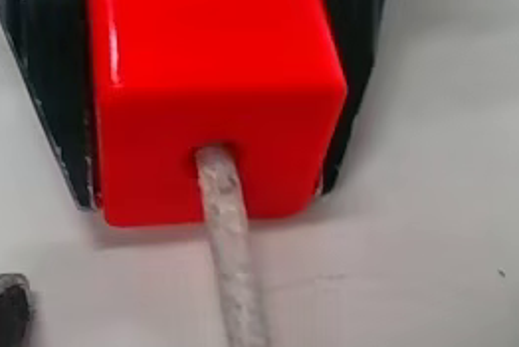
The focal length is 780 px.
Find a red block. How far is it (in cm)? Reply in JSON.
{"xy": [212, 64], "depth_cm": 9.2}
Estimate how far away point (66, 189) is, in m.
0.110
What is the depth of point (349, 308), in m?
0.103
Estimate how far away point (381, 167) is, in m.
0.112
